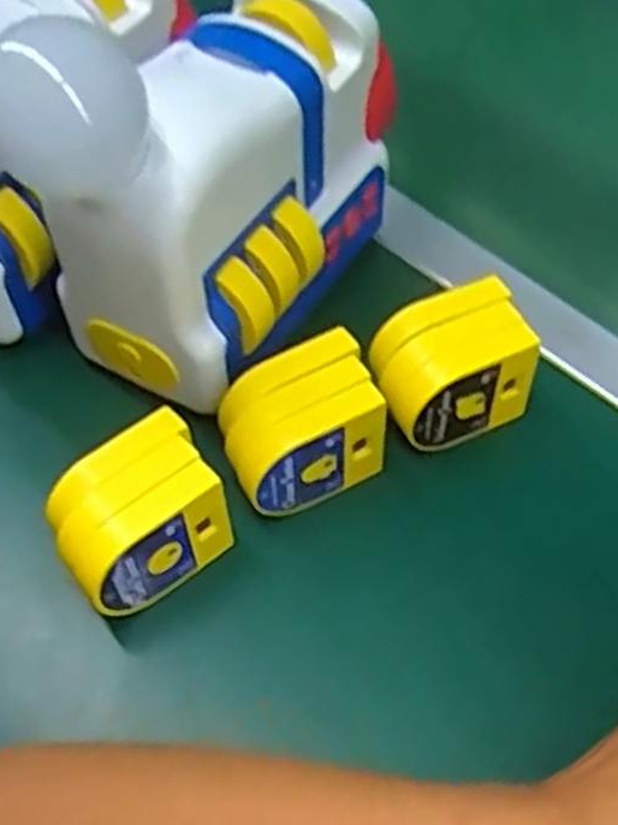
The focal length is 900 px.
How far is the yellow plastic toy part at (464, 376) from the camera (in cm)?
46.2
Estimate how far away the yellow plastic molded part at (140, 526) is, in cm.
41.7
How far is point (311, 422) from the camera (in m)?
0.417
